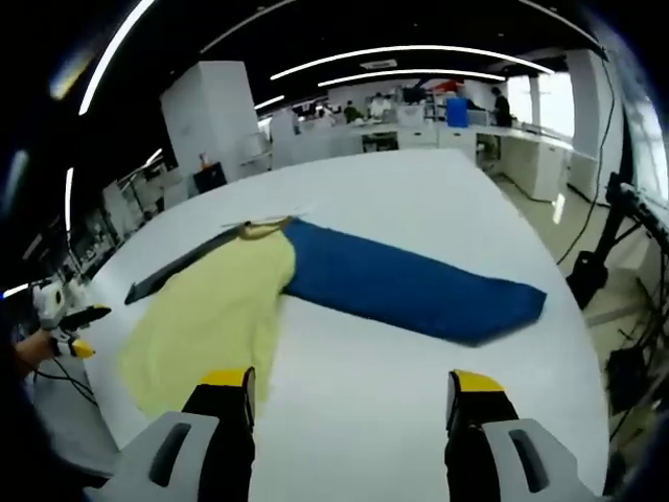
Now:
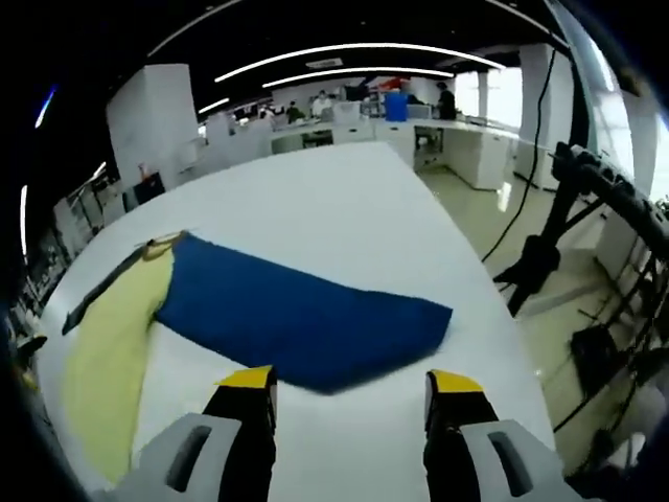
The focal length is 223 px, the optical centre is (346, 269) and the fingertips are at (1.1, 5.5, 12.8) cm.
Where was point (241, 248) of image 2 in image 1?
[358, 233]
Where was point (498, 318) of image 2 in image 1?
[571, 308]
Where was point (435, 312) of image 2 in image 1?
[533, 297]
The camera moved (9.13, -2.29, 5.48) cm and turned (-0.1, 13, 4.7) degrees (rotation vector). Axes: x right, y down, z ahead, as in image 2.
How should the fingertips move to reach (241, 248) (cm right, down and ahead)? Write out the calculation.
In image 1: (358, 233)
Lens distortion: too large to triangulate
Estimated depth ≈ 29.5 cm
Right of the camera ≈ -15.0 cm
Down from the camera ≈ -3.0 cm
Offset = (right, down, depth) - fingertips = (-15.0, -3.0, 29.5) - (1.1, 5.5, 12.8) = (-16.1, -8.5, 16.7) cm
Between the fingers? no
